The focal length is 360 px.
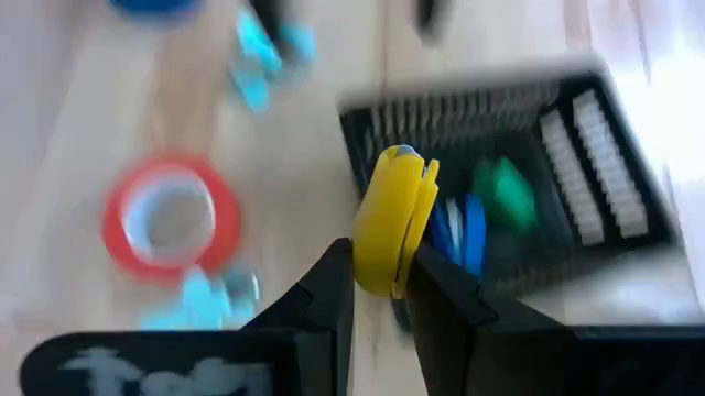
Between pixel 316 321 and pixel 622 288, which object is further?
pixel 622 288

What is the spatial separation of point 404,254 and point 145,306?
6.08 inches

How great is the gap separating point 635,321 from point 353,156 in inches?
8.21

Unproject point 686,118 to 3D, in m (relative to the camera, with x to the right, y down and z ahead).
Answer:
(0.260, -0.061, 0.275)

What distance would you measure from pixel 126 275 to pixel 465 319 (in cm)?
18.3

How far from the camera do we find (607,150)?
199 millimetres

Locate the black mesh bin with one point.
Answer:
(600, 165)

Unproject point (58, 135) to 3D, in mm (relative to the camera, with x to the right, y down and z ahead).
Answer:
(-161, -34, 196)

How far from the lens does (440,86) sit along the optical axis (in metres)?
0.246

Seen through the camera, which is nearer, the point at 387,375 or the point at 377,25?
the point at 387,375

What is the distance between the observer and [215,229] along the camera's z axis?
0.173 meters

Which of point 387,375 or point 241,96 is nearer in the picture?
point 387,375

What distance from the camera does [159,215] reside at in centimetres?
19.4

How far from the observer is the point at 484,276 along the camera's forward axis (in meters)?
0.210

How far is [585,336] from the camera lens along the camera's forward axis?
0.120 ft

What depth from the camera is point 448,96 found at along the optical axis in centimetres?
18.4

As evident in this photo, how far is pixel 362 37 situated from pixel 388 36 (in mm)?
18

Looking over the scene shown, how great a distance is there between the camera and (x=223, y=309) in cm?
15.4
